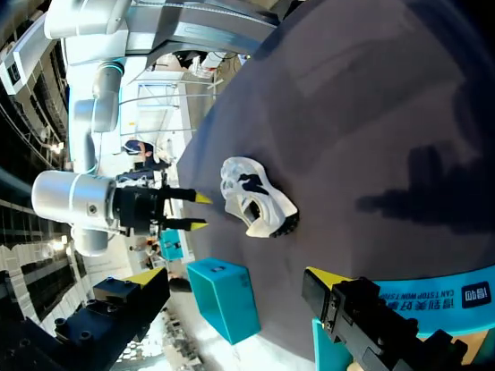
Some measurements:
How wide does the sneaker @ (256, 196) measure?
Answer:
About 123 millimetres
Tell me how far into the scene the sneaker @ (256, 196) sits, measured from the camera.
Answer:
About 429 millimetres
